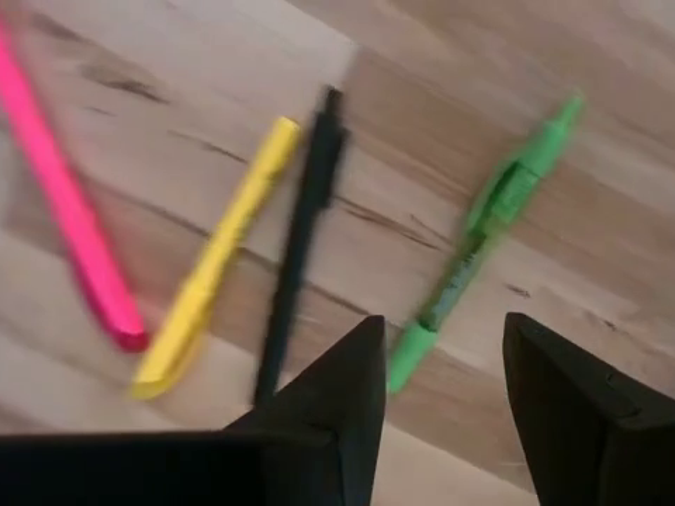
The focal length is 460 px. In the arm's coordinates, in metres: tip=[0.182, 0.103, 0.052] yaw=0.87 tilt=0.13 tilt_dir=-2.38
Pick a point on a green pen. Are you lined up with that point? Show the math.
Green pen: at (483, 253)
Where the gripper would land: (450, 242)
Gap right in the image ≈ 0.013 m
Gap up in the image ≈ -0.003 m
Image right, in the arm's axes = (cos(yaw), sin(yaw)) = (cos(0.87), sin(0.87)) = (0.645, 0.764)
Image up, in the arm's axes = (-sin(yaw), cos(yaw)) = (-0.764, 0.645)
Move = gap right · image right + gap up · image up = 0.013 · (0.645, 0.764) + (-0.003) · (-0.764, 0.645) = (0.011, 0.008) m
Target = tip + move = (0.182, 0.103) + (0.011, 0.008) = (0.193, 0.111) m
Length of the move = √(0.011² + 0.008²) = 0.014 m
Lined up (within 0.02 m)? 0.014 < 0.02, so yes
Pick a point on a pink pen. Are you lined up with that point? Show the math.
Pink pen: at (55, 197)
Where the gripper would land: (450, 242)
Gap right in the image ≈ -0.151 m
Gap up in the image ≈ 0.016 m
Image right, in the arm's axes = (cos(yaw), sin(yaw)) = (cos(0.87), sin(0.87)) = (0.645, 0.764)
Image up, in the arm's axes = (-sin(yaw), cos(yaw)) = (-0.764, 0.645)
Move = gap right · image right + gap up · image up = -0.151 · (0.645, 0.764) + 0.016 · (-0.764, 0.645) = (-0.110, -0.105) m
Target = tip + move = (0.182, 0.103) + (-0.110, -0.105) = (0.072, -0.002) m
Length of the move = √((-0.110)² + (-0.105)²) = 0.152 m
Lined up (within 0.02 m)? 0.152 ≥ 0.02, so no
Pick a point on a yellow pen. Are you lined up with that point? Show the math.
Yellow pen: at (215, 274)
Where the gripper would land: (450, 242)
Gap right in the image ≈ -0.091 m
Gap up in the image ≈ -0.014 m
Image right, in the arm's axes = (cos(yaw), sin(yaw)) = (cos(0.87), sin(0.87)) = (0.645, 0.764)
Image up, in the arm's axes = (-sin(yaw), cos(yaw)) = (-0.764, 0.645)
Move = gap right · image right + gap up · image up = -0.091 · (0.645, 0.764) + (-0.014) · (-0.764, 0.645) = (-0.048, -0.079) m
Target = tip + move = (0.182, 0.103) + (-0.048, -0.079) = (0.134, 0.024) m
Length of the move = √((-0.048)² + (-0.079)²) = 0.092 m
Lined up (within 0.02 m)? 0.092 ≥ 0.02, so no
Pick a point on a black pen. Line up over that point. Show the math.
Black pen: at (298, 224)
Where the gripper would land: (450, 242)
Gap right in the image ≈ -0.056 m
Gap up in the image ≈ 0.008 m
Image right, in the arm's axes = (cos(yaw), sin(yaw)) = (cos(0.87), sin(0.87)) = (0.645, 0.764)
Image up, in the arm's axes = (-sin(yaw), cos(yaw)) = (-0.764, 0.645)
Move = gap right · image right + gap up · image up = -0.056 · (0.645, 0.764) + 0.008 · (-0.764, 0.645) = (-0.042, -0.038) m
Target = tip + move = (0.182, 0.103) + (-0.042, -0.038) = (0.140, 0.065) m
Length of the move = √((-0.042)² + (-0.038)²) = 0.057 m
Lined up before the move (within 0.02 m)? 0.057 ≥ 0.02, so no
